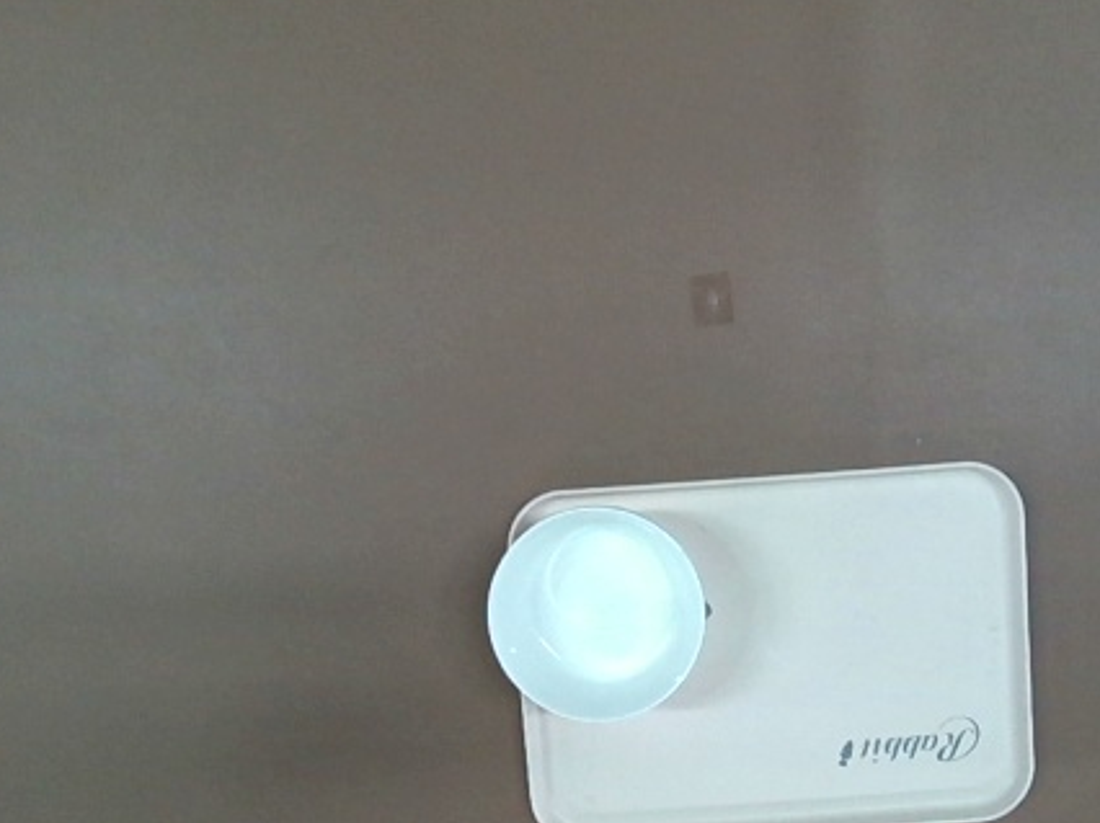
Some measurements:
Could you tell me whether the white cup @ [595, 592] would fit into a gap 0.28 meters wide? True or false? True.
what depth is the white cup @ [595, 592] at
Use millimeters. 585
